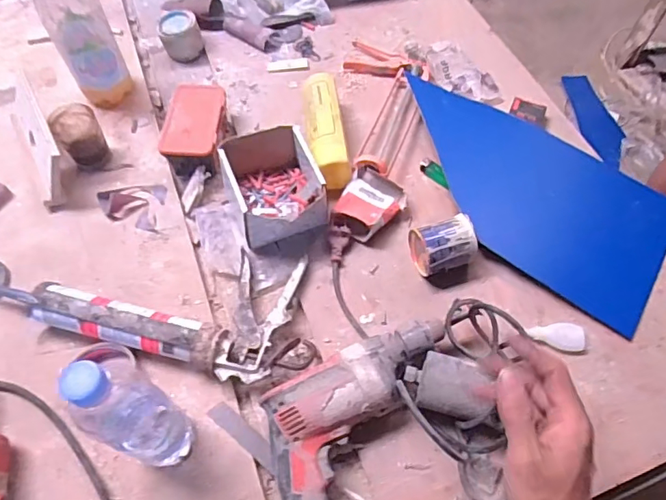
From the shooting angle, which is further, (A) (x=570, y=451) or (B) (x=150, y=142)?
(B) (x=150, y=142)

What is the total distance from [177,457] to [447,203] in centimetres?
49.2

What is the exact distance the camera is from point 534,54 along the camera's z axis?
217.9cm

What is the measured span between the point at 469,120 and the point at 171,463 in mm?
634

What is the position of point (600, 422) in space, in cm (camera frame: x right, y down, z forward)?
(32.5, 20.9, 60.1)

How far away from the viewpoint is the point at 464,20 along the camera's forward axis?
0.971 metres

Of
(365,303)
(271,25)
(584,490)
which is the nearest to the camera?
(584,490)

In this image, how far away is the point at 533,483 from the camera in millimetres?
354

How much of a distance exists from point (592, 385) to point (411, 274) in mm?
265

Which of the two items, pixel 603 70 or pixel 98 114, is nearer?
pixel 98 114

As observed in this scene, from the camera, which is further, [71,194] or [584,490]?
[71,194]

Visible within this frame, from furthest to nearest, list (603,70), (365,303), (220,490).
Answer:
1. (603,70)
2. (365,303)
3. (220,490)

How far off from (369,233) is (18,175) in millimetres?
532

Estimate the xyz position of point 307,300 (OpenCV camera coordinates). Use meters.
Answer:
(-0.034, 0.068, 0.688)

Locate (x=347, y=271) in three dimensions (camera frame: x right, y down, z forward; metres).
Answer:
(0.020, 0.030, 0.700)

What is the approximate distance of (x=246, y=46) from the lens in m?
0.931

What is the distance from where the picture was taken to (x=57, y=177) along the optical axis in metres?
0.733

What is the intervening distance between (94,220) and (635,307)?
30.29 inches

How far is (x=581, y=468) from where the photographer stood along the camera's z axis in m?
0.357

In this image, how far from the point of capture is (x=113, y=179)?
0.787 m

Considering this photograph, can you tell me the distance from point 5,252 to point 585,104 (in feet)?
6.426

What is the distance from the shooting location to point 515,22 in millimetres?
2132

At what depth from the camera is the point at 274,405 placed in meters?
0.564
